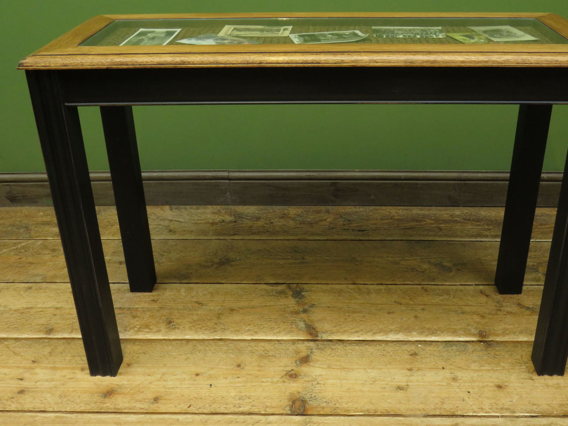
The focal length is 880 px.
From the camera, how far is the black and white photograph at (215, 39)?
Approximately 71.3 inches.
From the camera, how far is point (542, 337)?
Approximately 76.4 inches.
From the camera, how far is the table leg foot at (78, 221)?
Approximately 71.0 inches.
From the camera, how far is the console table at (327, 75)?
Approximately 66.5 inches.
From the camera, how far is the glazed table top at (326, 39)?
Approximately 70.7 inches.
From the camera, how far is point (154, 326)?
Approximately 84.0 inches.
